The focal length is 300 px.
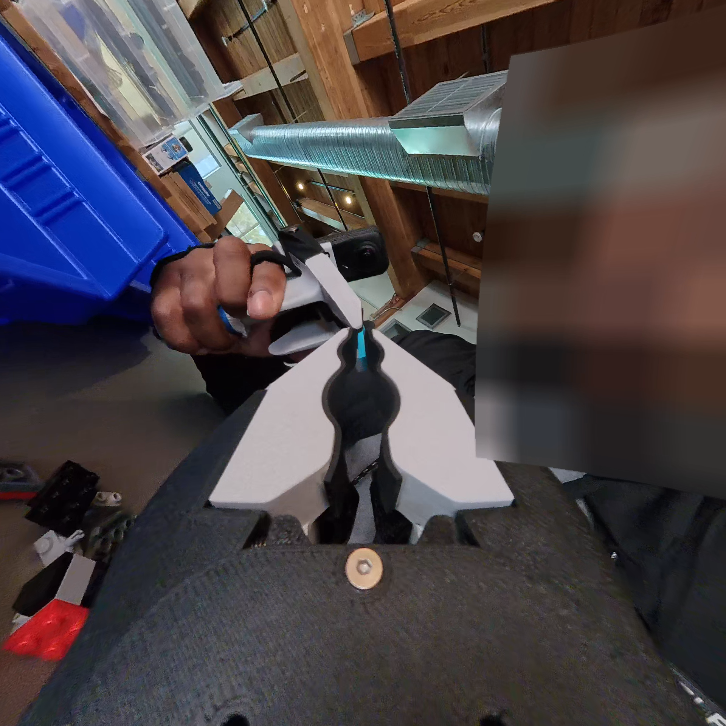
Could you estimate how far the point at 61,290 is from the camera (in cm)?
14.7

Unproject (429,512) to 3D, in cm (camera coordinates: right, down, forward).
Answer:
(1.5, 3.3, 6.7)

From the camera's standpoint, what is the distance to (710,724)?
0.179m

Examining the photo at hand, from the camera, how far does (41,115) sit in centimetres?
17.5

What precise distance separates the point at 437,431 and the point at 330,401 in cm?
3.3

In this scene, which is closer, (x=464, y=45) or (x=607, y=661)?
(x=607, y=661)

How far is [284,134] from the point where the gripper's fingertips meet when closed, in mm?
4849

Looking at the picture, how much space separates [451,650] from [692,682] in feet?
0.946

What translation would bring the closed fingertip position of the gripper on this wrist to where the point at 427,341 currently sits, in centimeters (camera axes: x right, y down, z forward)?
(9.6, -1.6, 30.3)

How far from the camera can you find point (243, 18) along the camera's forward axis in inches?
170.56

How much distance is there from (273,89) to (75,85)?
5142 mm

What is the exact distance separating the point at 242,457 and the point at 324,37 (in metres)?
4.159

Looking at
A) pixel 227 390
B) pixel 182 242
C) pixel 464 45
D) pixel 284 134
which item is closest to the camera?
pixel 227 390

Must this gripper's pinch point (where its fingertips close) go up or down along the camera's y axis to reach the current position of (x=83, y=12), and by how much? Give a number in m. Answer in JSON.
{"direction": "up", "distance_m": 1.101}

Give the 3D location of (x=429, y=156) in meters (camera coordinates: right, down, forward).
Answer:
(0.477, -1.474, 2.176)

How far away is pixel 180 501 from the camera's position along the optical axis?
0.211 ft

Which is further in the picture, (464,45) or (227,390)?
(464,45)

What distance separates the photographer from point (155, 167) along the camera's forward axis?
120.4 centimetres

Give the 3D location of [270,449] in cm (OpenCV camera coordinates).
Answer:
(-2.3, 2.2, 7.6)

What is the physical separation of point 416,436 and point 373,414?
0.324 metres

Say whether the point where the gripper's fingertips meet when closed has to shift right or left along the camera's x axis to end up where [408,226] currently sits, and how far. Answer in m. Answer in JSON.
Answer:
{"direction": "right", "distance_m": 0.653}

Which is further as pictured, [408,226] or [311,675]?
[408,226]

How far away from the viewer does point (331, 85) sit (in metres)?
3.065

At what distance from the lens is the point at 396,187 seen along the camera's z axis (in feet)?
12.984

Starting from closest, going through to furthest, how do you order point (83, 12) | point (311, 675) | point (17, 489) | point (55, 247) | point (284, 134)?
point (311, 675) → point (17, 489) → point (55, 247) → point (83, 12) → point (284, 134)

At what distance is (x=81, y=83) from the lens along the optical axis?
3.283 ft

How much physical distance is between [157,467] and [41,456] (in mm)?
69
